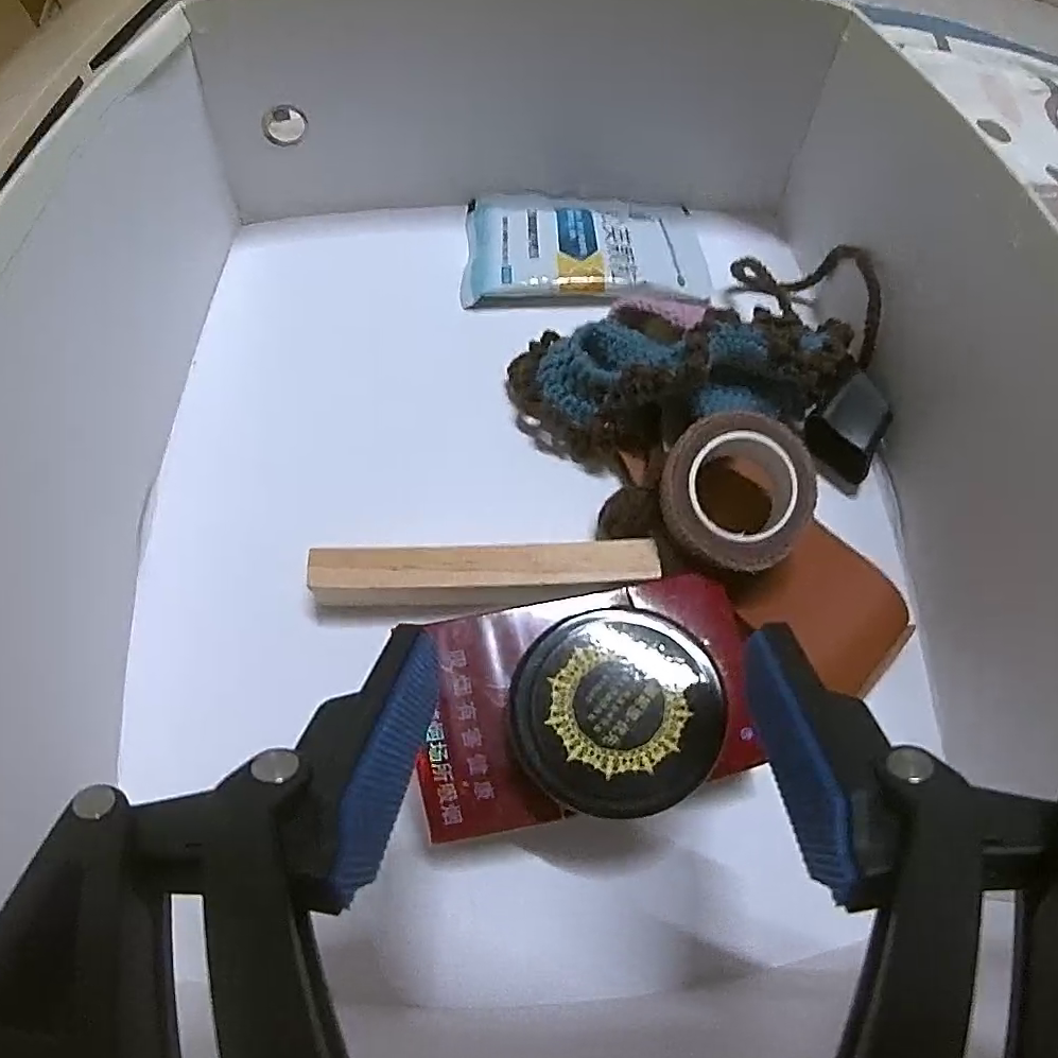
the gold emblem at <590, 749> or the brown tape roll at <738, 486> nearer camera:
The gold emblem
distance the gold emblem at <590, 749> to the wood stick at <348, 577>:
0.08 meters
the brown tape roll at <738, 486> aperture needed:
0.04 meters
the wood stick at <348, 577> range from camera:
0.16 meters
